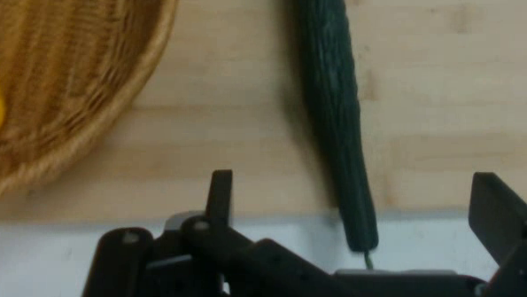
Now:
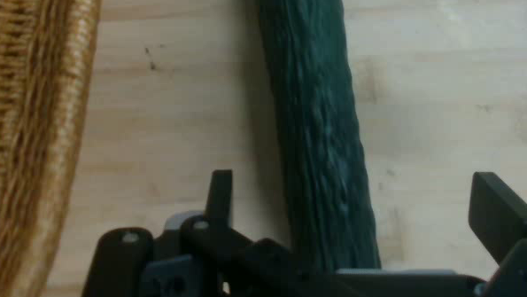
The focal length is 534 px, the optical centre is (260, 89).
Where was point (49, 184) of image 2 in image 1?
out of view
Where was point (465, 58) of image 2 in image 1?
out of view
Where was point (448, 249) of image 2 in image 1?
[404, 94]
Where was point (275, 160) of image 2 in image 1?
[291, 38]
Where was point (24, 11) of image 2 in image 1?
out of view
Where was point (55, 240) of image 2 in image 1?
[170, 29]
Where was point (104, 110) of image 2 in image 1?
[180, 3]
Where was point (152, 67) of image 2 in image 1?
out of view
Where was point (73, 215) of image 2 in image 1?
[160, 64]
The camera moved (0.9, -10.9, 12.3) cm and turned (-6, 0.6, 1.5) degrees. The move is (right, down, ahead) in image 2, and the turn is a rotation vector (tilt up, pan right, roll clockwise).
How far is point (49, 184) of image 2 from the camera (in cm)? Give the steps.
Same point in image 1: out of view, so can't triangulate
Estimated depth ~ 16.8 cm
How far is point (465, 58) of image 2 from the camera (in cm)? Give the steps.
Same point in image 1: out of view, so can't triangulate
Estimated depth ~ 26.6 cm
